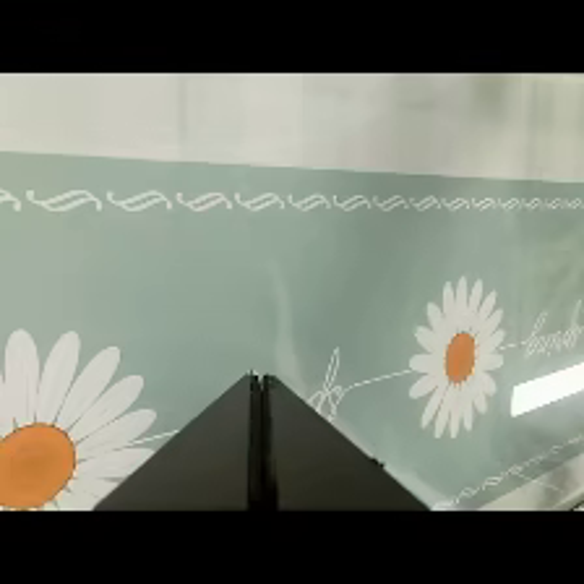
**Depth-wise, which is further back, the spot at pixel (348, 269) or the spot at pixel (16, 238)?**
the spot at pixel (348, 269)

**How far back from the lens is the spot at pixel (355, 118)? No need to be exact.**
36 cm

**Please give distance of the spot at pixel (561, 316) from the spot at pixel (306, 181). No need to be exact.**
32 cm

**Where along the depth axis is the spot at pixel (525, 256), counting from the camera? No need to be exact.**
49 cm

**Which one is more in the foreground, the spot at pixel (306, 181) or the spot at pixel (561, 316)?**
the spot at pixel (306, 181)

**The spot at pixel (525, 256) and the spot at pixel (348, 269): distance? No need to be exact.**
20 cm

**Let me check the distance from the spot at pixel (355, 118) to the spot at pixel (16, 238). No need to be exact.**
20 cm

